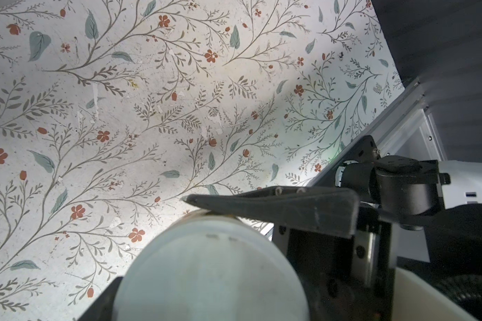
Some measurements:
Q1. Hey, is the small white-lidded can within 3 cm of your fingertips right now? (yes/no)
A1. Yes.

